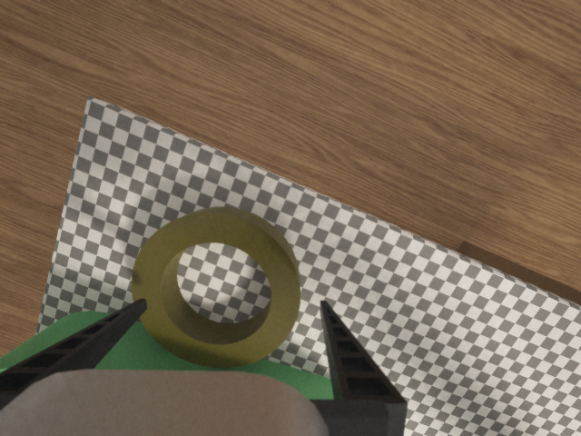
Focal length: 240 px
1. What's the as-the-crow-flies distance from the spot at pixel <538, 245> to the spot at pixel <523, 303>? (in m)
Around 1.233 meters, point to point.
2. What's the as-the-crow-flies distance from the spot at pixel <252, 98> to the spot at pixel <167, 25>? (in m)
Around 0.398 meters, point to point.
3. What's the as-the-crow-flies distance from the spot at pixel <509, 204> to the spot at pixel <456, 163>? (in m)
Around 0.298 meters, point to point.
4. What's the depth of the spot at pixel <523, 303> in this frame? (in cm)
The spot at pixel <523, 303> sits about 18.5 centimeters away.
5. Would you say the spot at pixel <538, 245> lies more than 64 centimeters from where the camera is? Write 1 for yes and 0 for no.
1
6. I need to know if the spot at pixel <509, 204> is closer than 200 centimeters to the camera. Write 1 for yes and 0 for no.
1
